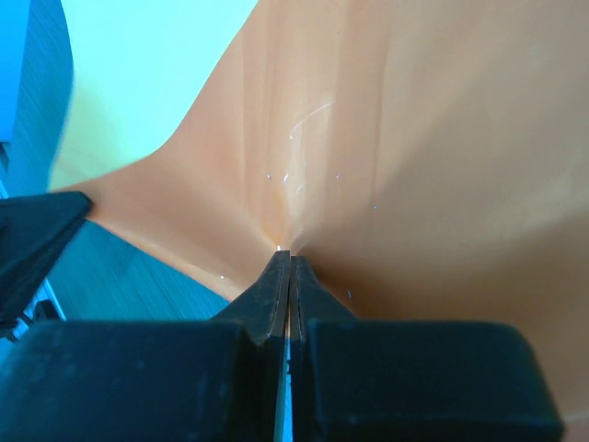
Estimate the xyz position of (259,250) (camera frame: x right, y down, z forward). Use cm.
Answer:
(-1.6, 1.3, 15.9)

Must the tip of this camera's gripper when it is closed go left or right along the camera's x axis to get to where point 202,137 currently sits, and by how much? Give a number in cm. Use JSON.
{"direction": "left", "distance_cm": 4.1}

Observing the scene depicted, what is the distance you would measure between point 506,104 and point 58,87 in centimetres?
29.7

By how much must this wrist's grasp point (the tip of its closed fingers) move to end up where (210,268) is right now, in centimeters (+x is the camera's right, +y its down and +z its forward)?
(-3.9, 0.6, 2.8)

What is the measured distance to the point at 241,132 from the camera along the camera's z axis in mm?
153

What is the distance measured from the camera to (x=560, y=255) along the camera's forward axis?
92 millimetres

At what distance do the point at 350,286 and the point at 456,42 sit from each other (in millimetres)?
85

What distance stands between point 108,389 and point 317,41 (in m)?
0.124

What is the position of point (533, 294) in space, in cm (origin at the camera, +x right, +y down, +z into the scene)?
(6.4, 2.0, 9.7)

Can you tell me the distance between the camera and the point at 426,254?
0.113 metres

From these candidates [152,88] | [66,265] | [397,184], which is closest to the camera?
[397,184]

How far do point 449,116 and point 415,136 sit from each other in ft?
0.036

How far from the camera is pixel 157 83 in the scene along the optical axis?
0.605 ft

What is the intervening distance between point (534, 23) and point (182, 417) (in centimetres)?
11.3

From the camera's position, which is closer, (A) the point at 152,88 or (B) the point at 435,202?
(B) the point at 435,202

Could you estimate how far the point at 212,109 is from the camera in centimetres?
16.2

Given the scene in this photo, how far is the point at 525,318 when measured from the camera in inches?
3.91

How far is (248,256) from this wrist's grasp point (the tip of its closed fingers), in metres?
0.023

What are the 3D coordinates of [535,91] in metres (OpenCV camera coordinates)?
(0.061, -0.033, 0.091)

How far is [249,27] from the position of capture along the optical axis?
14.2 centimetres

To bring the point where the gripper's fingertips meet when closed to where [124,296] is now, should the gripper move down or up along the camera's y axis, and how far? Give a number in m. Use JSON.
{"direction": "down", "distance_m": 0.035}

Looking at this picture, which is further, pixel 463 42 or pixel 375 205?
pixel 375 205

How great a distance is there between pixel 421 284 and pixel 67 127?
273 mm

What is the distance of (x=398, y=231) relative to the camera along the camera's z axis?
117mm

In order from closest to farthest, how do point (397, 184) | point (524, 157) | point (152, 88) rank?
point (524, 157), point (397, 184), point (152, 88)

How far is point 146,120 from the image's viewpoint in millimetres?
195
